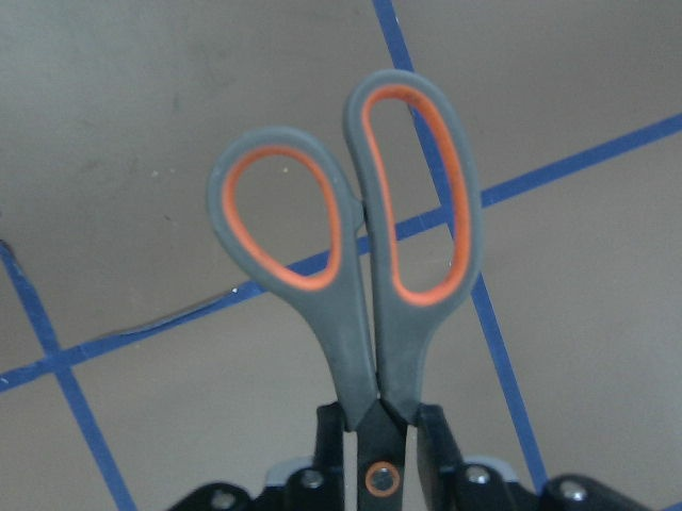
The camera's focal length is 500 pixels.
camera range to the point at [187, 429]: 286 mm
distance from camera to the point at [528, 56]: 279 mm
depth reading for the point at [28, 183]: 264 mm
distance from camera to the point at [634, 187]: 293 mm
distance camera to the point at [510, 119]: 282 mm
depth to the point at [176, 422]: 285 mm
